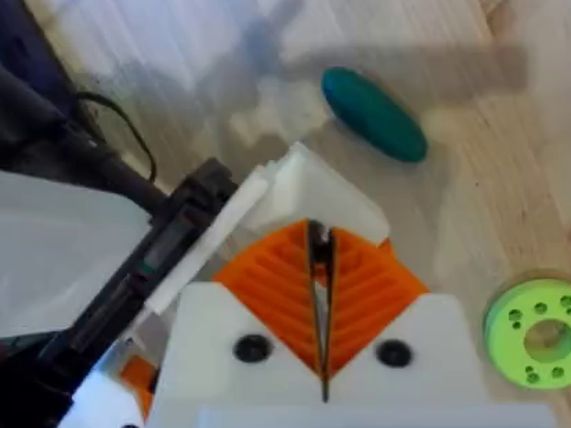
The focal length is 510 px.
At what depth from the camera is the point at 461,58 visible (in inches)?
13.63

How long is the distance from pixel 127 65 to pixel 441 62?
0.746 ft

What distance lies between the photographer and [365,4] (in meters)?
0.35

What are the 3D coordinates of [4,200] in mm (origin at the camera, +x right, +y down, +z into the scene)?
(-78, -4, 146)

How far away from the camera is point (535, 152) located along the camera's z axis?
35.7 cm

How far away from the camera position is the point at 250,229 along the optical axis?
0.666ft

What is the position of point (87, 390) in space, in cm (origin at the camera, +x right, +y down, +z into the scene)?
(-9.0, 8.1, 23.7)

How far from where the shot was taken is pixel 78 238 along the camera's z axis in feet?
0.56

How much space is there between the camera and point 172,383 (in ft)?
0.40

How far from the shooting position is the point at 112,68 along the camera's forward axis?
38.1 centimetres

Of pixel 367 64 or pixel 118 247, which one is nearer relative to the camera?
pixel 118 247

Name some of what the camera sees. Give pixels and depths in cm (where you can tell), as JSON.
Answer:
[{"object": "bright green ring disc", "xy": [545, 334]}, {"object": "dark green vegetable", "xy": [373, 111], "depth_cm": 33.4}, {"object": "white holder", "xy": [310, 193], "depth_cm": 20.1}]

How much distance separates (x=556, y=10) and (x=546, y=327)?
0.779 feet

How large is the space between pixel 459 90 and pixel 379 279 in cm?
23.9

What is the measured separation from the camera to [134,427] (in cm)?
24.8

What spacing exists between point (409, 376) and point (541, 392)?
1.173 feet

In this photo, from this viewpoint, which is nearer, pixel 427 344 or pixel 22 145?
pixel 427 344

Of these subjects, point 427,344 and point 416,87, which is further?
point 416,87
